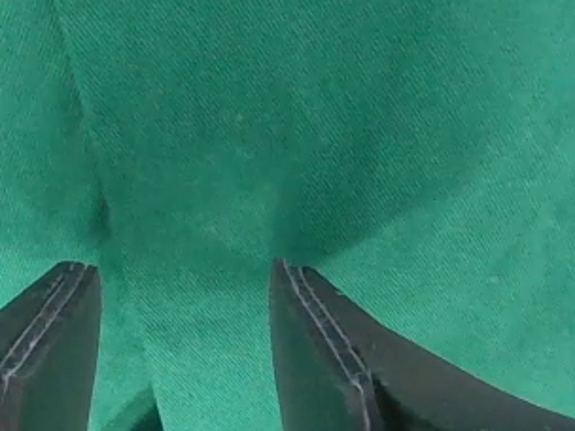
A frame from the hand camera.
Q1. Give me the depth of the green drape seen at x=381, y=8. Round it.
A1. 14 cm

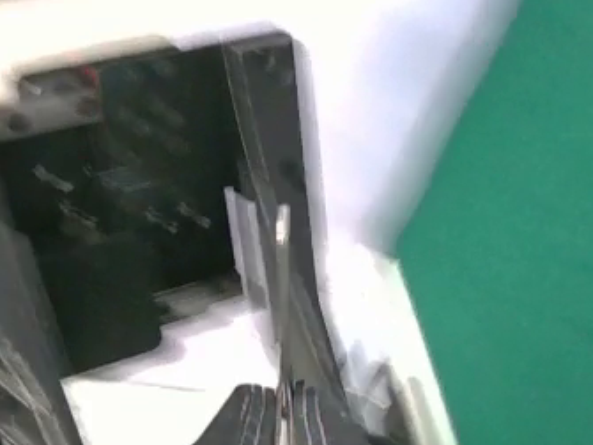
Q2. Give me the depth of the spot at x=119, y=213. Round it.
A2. 21 cm

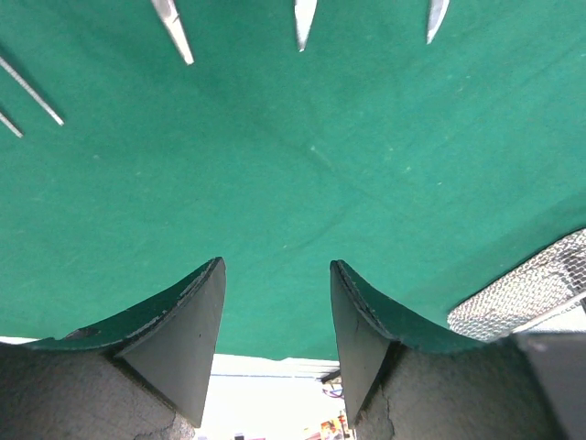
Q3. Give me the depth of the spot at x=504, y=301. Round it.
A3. 46 cm

